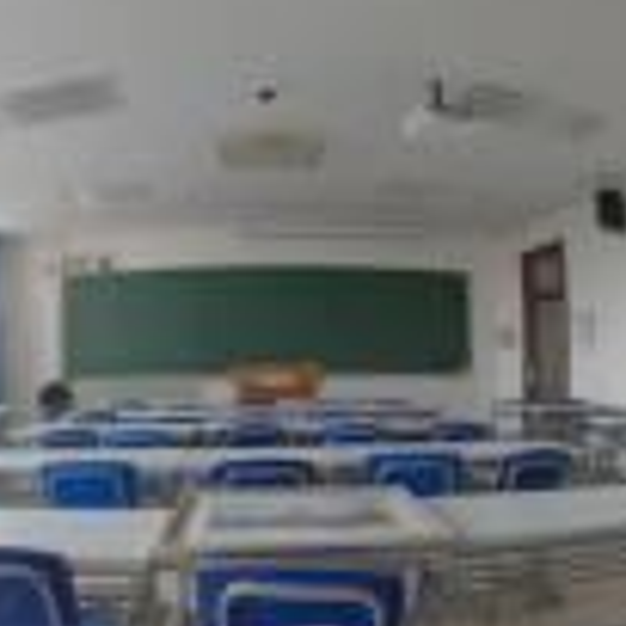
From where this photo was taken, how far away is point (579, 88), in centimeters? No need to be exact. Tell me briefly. Point (579, 88) sits 311 centimeters from the camera.
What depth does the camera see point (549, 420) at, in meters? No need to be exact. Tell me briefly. Along the camera's viewing axis, point (549, 420) is 5.32 meters out.
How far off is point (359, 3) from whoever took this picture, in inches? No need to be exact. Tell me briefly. The range from the camera to point (359, 3) is 98 inches.
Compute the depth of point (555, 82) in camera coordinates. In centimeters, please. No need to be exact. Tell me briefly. From where the picture was taken, point (555, 82) is about 310 centimeters away.
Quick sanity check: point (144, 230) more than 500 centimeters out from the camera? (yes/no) yes
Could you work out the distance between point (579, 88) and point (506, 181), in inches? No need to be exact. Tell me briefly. The real-world distance between point (579, 88) and point (506, 181) is approximately 85 inches.
